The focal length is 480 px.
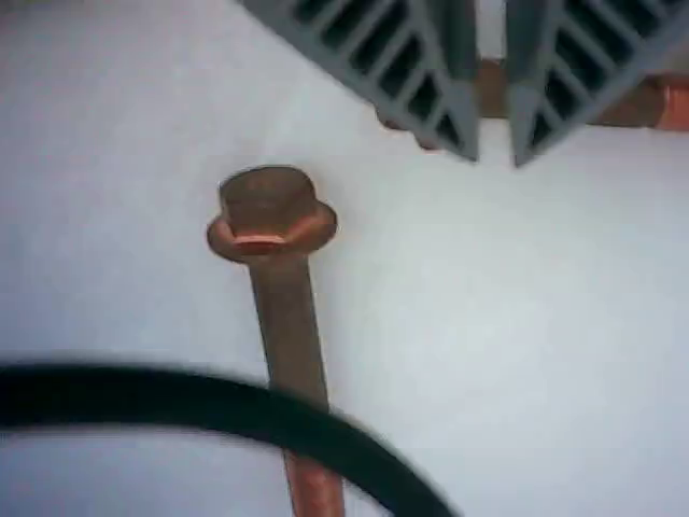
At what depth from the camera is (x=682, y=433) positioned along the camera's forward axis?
13.9cm

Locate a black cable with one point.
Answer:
(162, 399)

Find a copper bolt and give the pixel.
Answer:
[634, 102]
